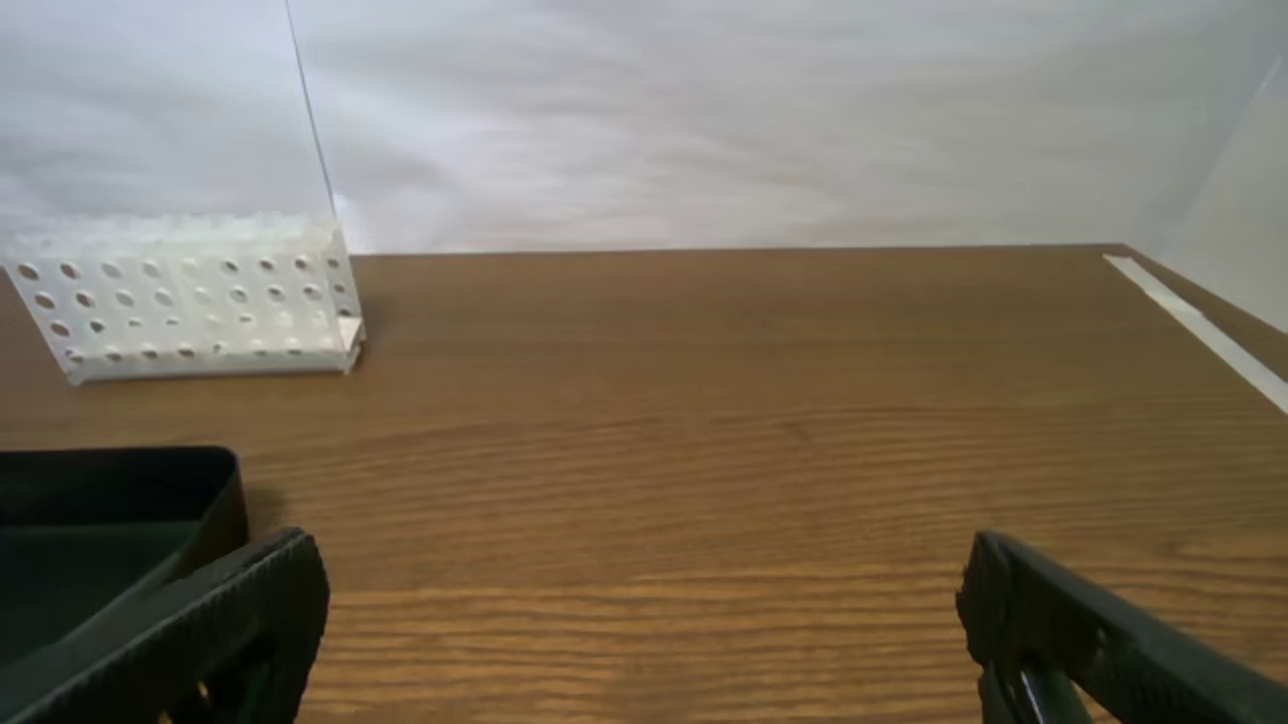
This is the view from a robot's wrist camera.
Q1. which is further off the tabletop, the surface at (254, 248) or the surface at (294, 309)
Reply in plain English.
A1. It's the surface at (254, 248).

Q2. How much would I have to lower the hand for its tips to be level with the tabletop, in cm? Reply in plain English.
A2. The drop is 17.2 cm.

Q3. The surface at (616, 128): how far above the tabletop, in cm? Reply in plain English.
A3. Its height is 11.4 cm.

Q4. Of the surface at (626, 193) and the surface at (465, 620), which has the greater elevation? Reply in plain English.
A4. The surface at (626, 193) is higher.

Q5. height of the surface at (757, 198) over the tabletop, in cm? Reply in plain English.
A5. Its height is 5.1 cm.

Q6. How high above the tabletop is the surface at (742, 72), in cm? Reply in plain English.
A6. Its height is 15.9 cm.

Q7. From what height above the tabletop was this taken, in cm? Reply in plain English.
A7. It's 24.9 cm up.

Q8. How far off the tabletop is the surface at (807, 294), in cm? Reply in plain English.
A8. Its height is 0.0 cm.

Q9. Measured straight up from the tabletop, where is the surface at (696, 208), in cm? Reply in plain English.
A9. Its height is 4.1 cm.

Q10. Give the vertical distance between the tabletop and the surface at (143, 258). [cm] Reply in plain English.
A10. Its height is 8.3 cm.

